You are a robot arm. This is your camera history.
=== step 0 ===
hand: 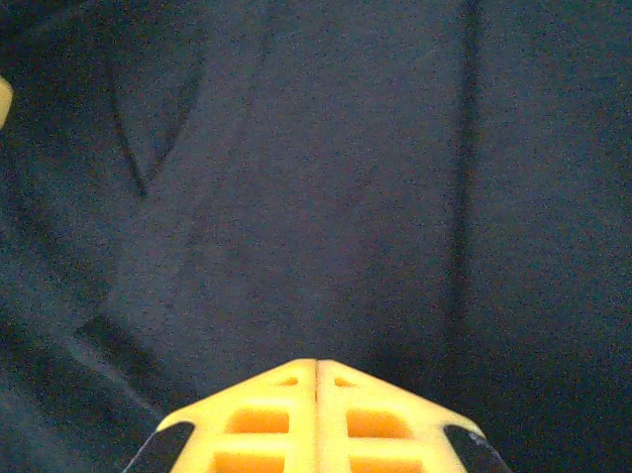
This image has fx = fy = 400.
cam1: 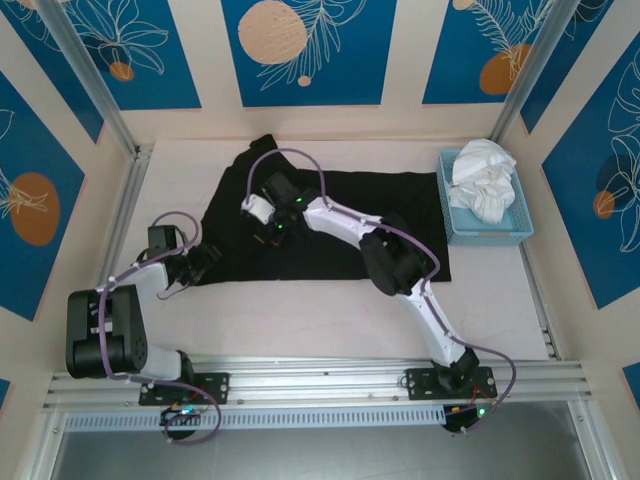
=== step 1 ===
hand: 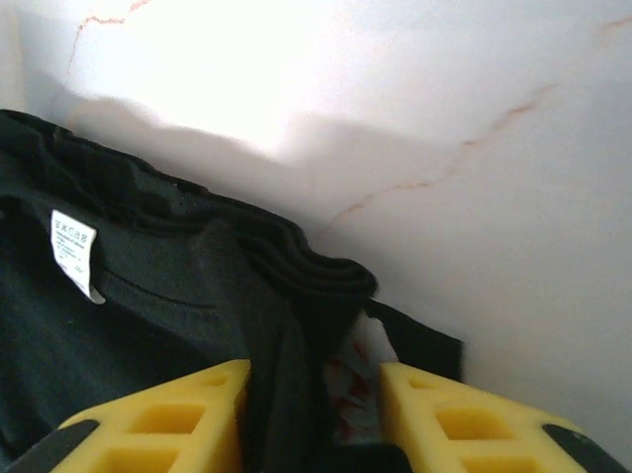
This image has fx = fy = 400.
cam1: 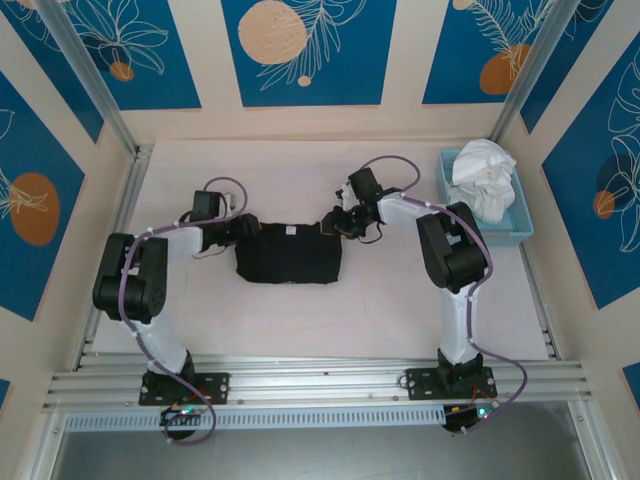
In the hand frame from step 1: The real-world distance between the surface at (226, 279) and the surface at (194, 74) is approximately 76 millimeters.
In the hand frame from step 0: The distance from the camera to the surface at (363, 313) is 123 millimeters.
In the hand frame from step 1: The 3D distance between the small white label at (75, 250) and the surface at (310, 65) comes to 99 millimeters.
